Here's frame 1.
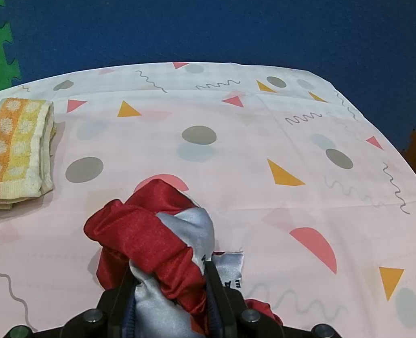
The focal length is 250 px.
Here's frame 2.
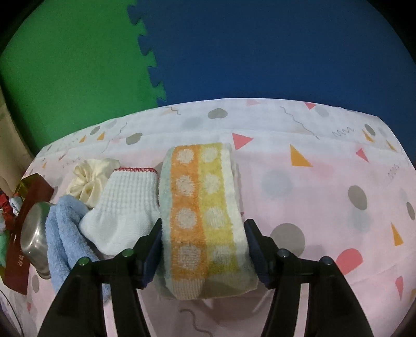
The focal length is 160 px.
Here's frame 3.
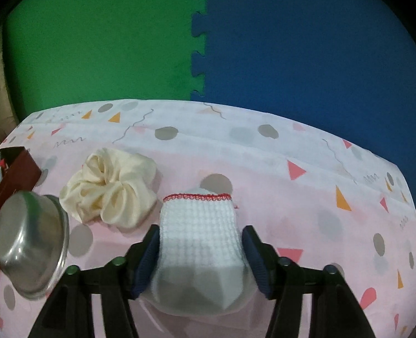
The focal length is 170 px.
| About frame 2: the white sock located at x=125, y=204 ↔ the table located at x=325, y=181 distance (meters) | 0.192 |
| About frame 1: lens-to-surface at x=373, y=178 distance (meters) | 0.211 |
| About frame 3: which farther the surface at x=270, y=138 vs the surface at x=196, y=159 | surface at x=270, y=138 |
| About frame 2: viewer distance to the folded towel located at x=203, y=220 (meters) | 0.100 |
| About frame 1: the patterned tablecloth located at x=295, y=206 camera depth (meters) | 0.169 |
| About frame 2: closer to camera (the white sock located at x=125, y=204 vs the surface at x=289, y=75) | white sock located at x=125, y=204 |
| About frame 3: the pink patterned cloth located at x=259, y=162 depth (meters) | 0.183 |
